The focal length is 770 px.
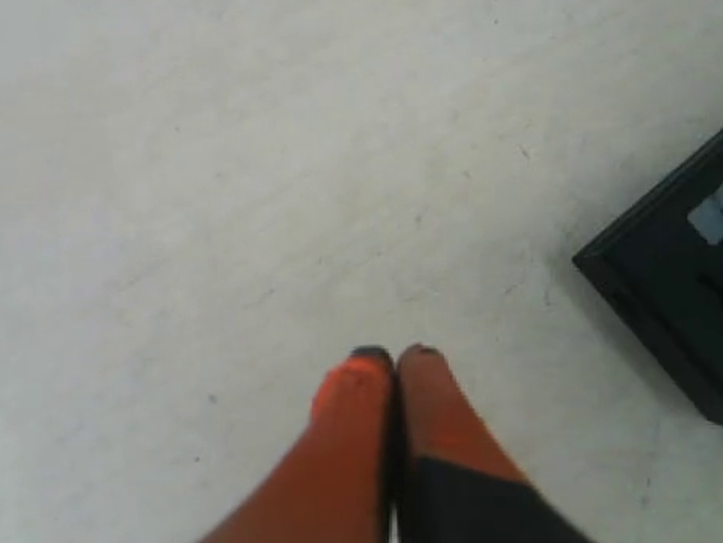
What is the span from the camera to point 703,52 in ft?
0.631

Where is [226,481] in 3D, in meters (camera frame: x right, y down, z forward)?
(-0.031, 0.048, 0.185)

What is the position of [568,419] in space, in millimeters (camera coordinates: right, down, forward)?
(49, 35, 186)

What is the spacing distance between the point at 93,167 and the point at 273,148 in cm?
4.3

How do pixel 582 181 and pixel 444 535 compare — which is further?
pixel 582 181

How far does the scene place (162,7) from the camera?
19.1cm

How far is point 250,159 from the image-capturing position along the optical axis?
189mm

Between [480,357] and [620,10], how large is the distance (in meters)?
0.096

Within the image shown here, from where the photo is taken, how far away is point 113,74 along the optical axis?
0.190 m

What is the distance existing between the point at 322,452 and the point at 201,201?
11.3 centimetres

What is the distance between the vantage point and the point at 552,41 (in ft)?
0.632

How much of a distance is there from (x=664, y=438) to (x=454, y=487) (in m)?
0.124

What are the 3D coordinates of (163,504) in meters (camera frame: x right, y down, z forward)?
(-0.045, 0.052, 0.184)

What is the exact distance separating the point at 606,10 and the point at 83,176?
0.138 meters

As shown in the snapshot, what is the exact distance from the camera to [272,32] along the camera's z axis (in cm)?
19.1

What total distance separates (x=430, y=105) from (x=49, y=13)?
98mm

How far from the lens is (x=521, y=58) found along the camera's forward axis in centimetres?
19.2

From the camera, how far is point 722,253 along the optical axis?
167 millimetres

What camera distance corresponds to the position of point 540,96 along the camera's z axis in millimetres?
191

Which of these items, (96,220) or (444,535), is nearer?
(444,535)
